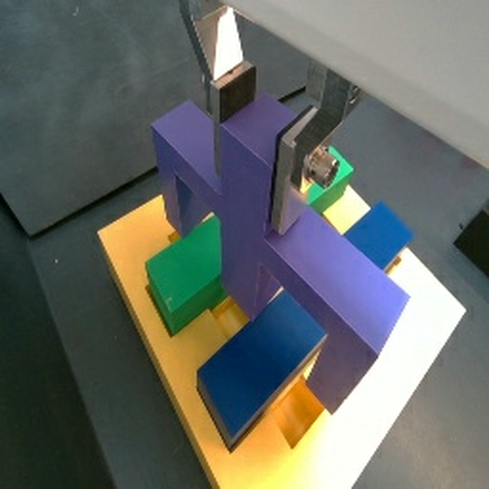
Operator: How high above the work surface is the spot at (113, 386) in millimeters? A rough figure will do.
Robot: 0 millimetres
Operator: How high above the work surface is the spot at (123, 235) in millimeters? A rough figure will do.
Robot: 53 millimetres
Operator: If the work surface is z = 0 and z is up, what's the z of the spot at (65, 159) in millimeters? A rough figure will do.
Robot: 38 millimetres
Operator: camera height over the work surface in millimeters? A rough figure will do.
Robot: 261 millimetres
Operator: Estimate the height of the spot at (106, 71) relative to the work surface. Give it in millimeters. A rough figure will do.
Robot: 77 millimetres
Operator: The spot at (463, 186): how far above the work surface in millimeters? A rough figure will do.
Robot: 0 millimetres
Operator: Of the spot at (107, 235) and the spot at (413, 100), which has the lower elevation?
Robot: The spot at (107, 235)
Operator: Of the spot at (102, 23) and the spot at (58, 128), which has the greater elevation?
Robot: The spot at (102, 23)
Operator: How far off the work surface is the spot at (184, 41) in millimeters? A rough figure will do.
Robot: 79 millimetres
